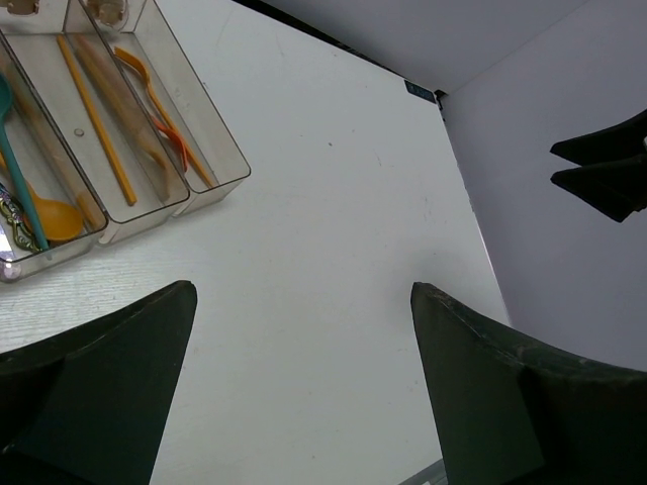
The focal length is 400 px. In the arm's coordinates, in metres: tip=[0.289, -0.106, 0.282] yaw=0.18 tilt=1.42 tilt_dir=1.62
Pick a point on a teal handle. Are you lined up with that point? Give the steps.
Teal handle: at (23, 194)
Where the gripper would land if lowered straight down: (114, 380)
Gap right in the image ≈ -0.107 m
Gap up in the image ≈ 0.131 m
Image right, in the arm's axes = (cos(yaw), sin(yaw)) = (cos(0.18), sin(0.18)) = (0.984, 0.179)
Image up, in the arm's axes = (-sin(yaw), cos(yaw)) = (-0.179, 0.984)
Move = gap right × image right + gap up × image up = -0.107 × (0.984, 0.179) + 0.131 × (-0.179, 0.984) = (-0.129, 0.110) m
Goal = tip + move = (0.289, -0.106) + (-0.129, 0.110) = (0.160, 0.004) m
Length of the move = √((-0.129)² + 0.110²) = 0.170 m
Lined up (within 0.02 m)? 0.170 ≥ 0.02, so no
